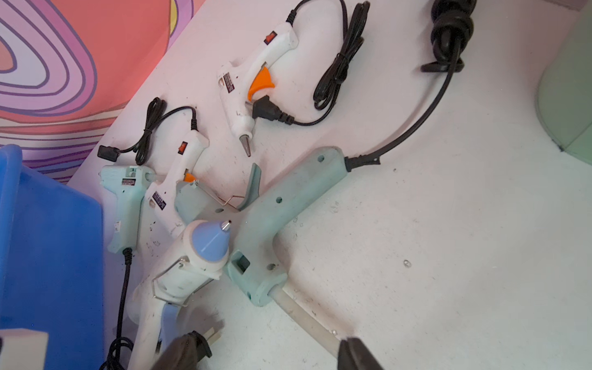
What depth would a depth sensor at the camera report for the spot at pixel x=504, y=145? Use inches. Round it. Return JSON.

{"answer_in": 9}

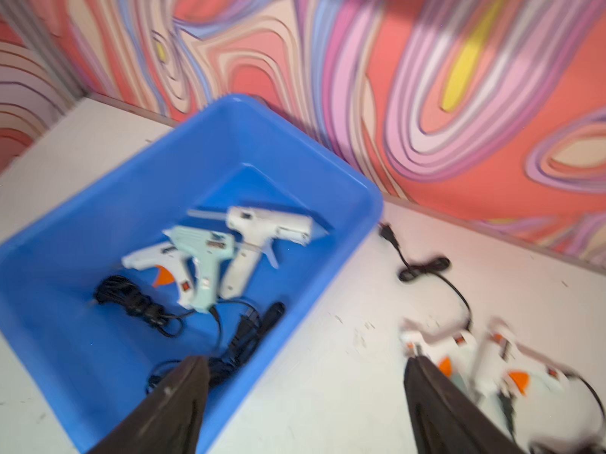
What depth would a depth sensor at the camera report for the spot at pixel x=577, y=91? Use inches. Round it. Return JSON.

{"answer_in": 12}

